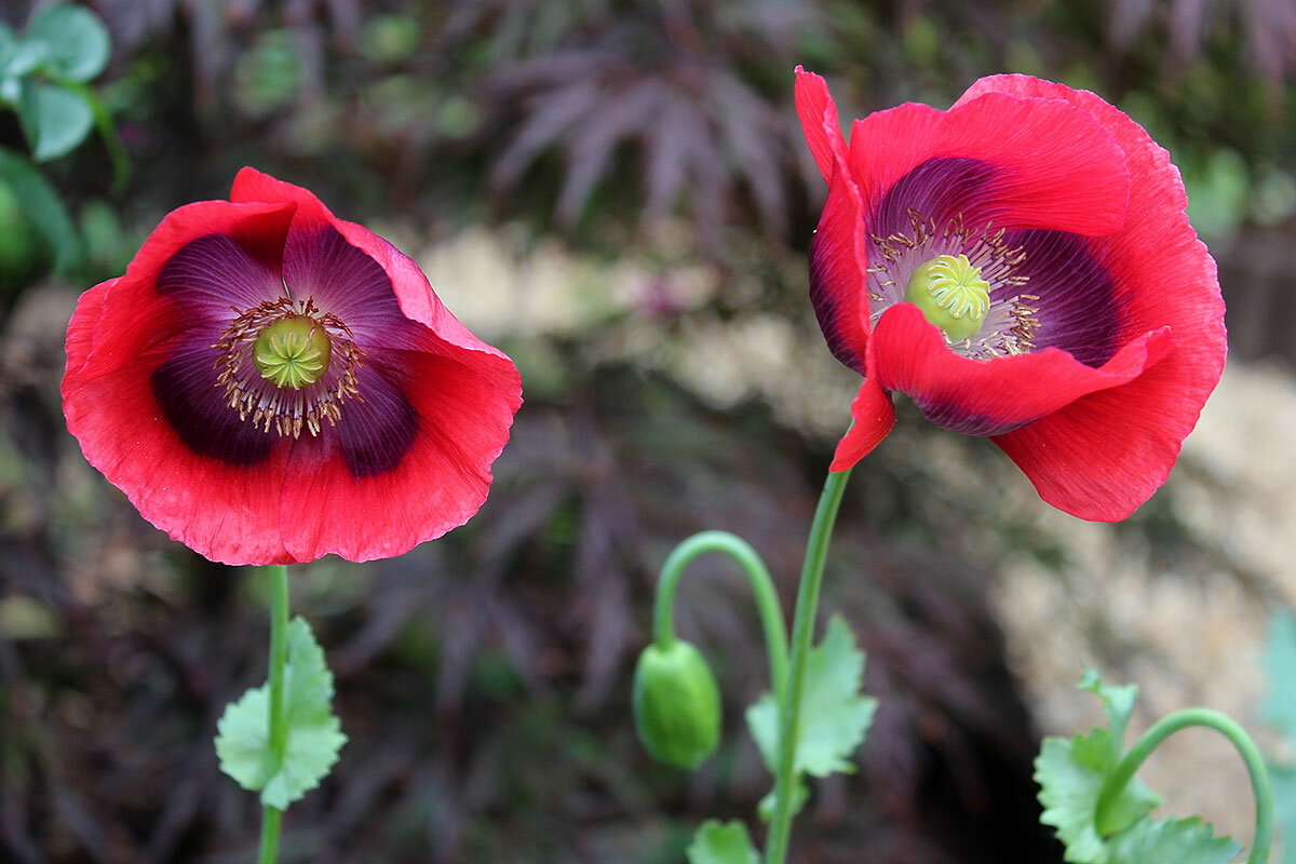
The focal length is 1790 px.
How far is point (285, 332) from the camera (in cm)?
34.0
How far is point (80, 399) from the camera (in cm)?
31.4
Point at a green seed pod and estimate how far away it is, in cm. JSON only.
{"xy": [676, 705], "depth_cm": 41.3}
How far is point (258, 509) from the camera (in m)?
0.321
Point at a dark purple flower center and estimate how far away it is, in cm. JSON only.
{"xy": [286, 354], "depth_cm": 33.7}
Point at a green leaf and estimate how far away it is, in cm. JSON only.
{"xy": [300, 728], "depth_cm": 34.6}
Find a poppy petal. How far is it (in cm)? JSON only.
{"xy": [1146, 305], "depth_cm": 32.6}
